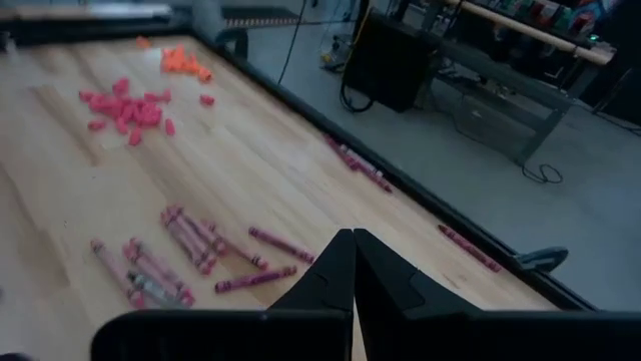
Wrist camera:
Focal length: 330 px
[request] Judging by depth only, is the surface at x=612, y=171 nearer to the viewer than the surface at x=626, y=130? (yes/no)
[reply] yes
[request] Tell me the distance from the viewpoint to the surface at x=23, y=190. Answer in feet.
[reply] 1.1
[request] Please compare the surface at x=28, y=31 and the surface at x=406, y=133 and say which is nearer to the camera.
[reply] surface at x=28, y=31
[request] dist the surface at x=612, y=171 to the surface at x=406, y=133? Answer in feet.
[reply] 6.5
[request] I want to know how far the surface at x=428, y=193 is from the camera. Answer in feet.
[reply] 1.6
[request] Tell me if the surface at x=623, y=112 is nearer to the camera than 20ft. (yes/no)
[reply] yes
